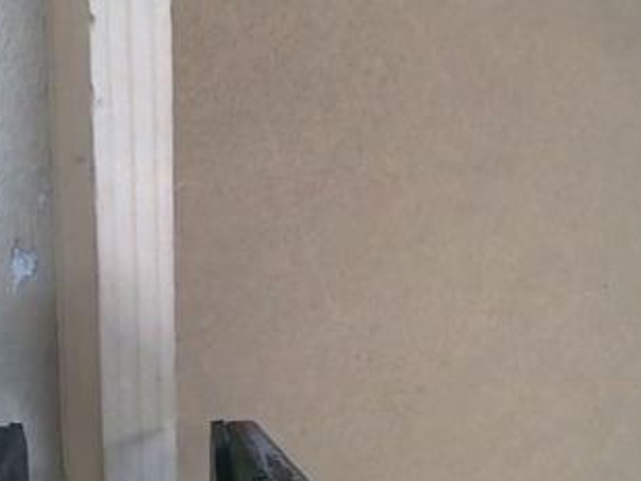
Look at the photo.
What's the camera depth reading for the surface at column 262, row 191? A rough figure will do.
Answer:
173 millimeters
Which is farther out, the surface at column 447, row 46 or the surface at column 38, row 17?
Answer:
the surface at column 447, row 46
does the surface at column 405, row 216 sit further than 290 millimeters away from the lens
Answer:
no
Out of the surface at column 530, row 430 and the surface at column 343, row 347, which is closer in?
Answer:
the surface at column 343, row 347
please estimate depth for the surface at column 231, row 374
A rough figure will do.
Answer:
176 millimeters
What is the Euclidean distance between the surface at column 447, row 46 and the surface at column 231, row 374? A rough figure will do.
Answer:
81 millimeters
